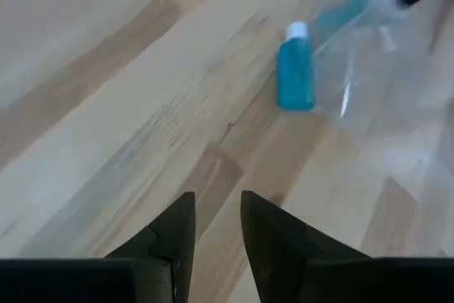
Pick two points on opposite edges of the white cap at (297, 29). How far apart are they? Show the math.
True size ≈ 2.1 cm
Edge pixels: (286, 30), (307, 29)
Apparent size = √((307 - 286)² + (30 - 29)²) = 21 px
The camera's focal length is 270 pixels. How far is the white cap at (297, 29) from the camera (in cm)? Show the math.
Distance = focal length × true size / apparent size = 270 × 2.1 / 21 = 27.0 cm
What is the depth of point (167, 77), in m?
0.229
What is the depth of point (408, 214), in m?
0.281
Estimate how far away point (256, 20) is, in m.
0.281
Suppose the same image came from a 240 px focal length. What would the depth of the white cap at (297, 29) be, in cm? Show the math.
Distance = focal length × true size / apparent size = 240 × 2.1 / 21 = 24.0 cm
